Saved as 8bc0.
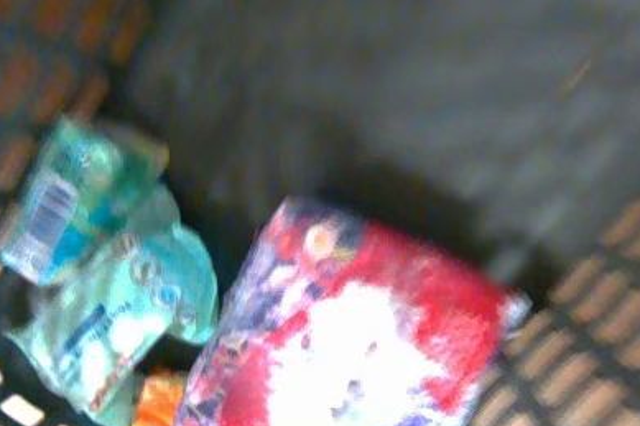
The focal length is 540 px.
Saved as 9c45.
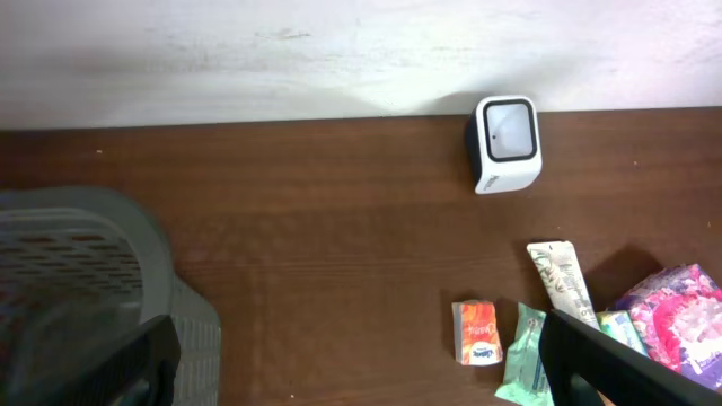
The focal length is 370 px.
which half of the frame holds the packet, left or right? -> right
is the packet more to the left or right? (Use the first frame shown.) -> left
